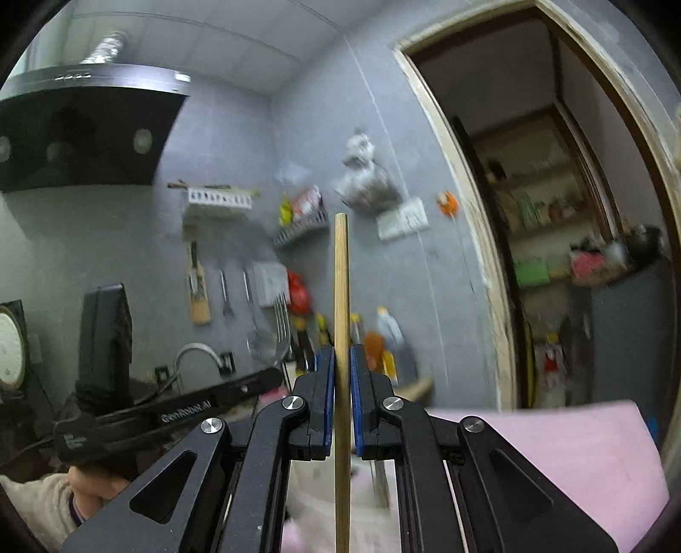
Q1. Where along the depth axis is the wooden chopstick at (341,298), counting from the camera, in centimetres? Just the number.
A1. 12.8

Q2. Is it pixel (280,335) or pixel (350,185) that's farther from the camera?
A2. pixel (280,335)

Q3. What is the distance between the camera and pixel (466,93), in centimetres? Just the number.
A3. 141.0

Q4. Which is the far one, pixel (397,117) or pixel (533,423)?
A4. pixel (397,117)

Q5. Which sits closer to the camera, pixel (505,257) or pixel (441,230), in this frame?
A5. pixel (441,230)

